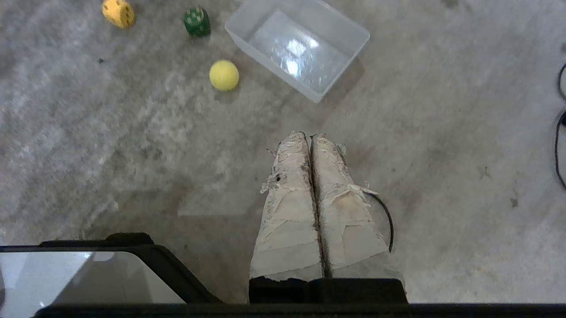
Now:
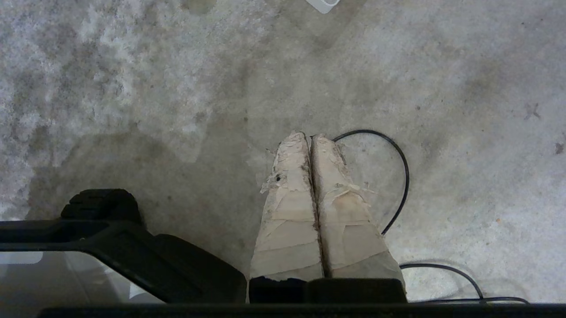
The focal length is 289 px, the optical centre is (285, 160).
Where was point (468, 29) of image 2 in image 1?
[422, 114]
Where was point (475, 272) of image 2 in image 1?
out of view
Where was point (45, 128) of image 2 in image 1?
[93, 184]
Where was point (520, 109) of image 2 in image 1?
[474, 171]
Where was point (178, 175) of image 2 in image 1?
[196, 225]
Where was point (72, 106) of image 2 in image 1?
[119, 168]
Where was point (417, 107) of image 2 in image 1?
[393, 170]
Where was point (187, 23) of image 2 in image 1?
[216, 109]
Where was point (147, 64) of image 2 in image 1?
[183, 137]
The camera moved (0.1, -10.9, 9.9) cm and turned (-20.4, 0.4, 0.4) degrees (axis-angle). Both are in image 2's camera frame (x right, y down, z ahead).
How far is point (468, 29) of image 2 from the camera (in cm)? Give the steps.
Same point in image 1: (422, 114)
Lens distortion: small
Corrected for the turn = (422, 114) rotated by (20.4, -0.4, -0.4) degrees = (437, -4)
Disparity in y = -4 - 29 = -33 px
Pixels from centre = -4 - 160 = -164 px
Depth = (focal length * move down - pixels from centre * move ahead) / disparity = (289 * (-10.9) - (-164) * 9.9) / (-33) = (-3150.1 - (-1623.6)) / (-33) = -1526.5 / (-33) = 46.3 cm
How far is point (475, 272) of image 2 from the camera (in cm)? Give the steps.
Same point in image 1: out of view, so can't triangulate
Depth by eye ≈ 54.3 cm
